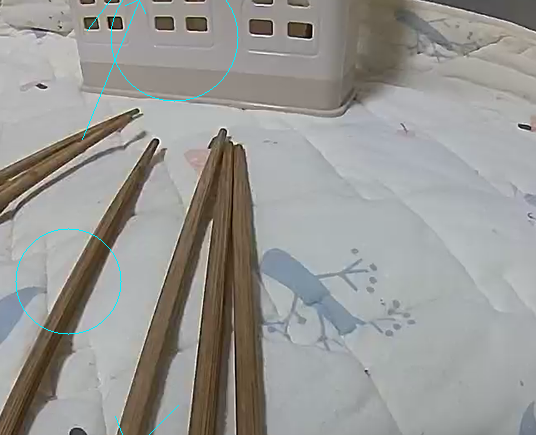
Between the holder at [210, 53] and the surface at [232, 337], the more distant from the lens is the holder at [210, 53].
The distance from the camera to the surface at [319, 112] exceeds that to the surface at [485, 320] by 14 cm.
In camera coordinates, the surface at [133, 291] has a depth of 18 cm.
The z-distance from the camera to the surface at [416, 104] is 33 cm.
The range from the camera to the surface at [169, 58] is 31 cm.
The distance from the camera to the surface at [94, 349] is 15 cm.
